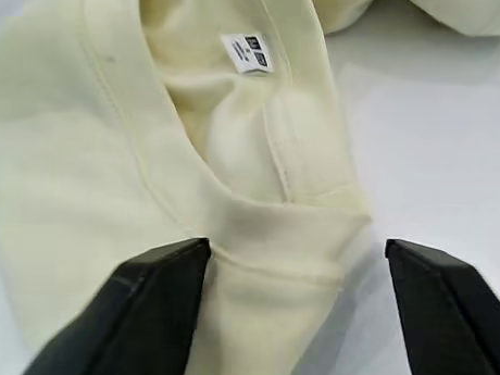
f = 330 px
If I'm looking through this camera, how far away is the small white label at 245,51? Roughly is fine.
The depth is 0.13 meters.
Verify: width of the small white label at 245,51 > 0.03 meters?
no
